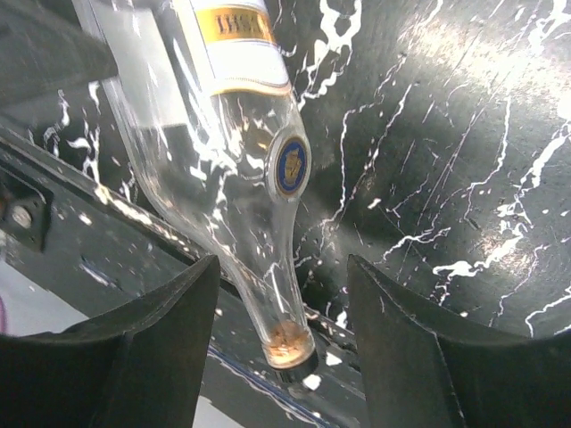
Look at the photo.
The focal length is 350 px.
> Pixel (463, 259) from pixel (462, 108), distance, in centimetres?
8.5
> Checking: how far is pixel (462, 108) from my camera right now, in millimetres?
181
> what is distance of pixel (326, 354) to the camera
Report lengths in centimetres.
26.0
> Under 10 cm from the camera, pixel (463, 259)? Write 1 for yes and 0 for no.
0
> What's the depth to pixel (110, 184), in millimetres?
284
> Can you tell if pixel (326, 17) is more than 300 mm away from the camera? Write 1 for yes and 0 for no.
0
